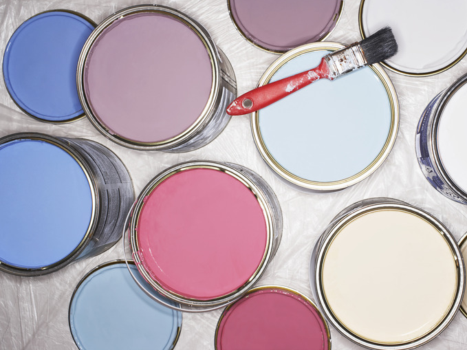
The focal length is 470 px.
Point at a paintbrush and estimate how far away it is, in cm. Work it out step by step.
Pixel: (322, 71)
Endpoints: (227, 112), (393, 39)
Size in pixels = √((393 - 227)² + (112 - 39)²) = 181 px
Actual size ≈ 21.1 cm
Depth = focal length × actual size / size in pixels = 470 × 21.1 / 181 = 54.8 cm
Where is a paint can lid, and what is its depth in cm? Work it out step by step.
Pixel: (120, 312)
Endpoints: (73, 294), (177, 335)
Size in pixels = √((177 - 73)² + (335 - 294)²) = 112 px
Actual size ≈ 15.1 cm
Depth = focal length × actual size / size in pixels = 470 × 15.1 / 112 = 63.4 cm
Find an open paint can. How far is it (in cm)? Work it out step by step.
Pixel: (203, 232)
Endpoints: (139, 268), (274, 195)
Size in pixels = √((274 - 139)² + (268 - 195)²) = 153 px
Actual size ≈ 17.9 cm
Depth = focal length × actual size / size in pixels = 470 × 17.9 / 153 = 55.0 cm
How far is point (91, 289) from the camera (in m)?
0.637
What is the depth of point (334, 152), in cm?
56.7
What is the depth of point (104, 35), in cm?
54.8
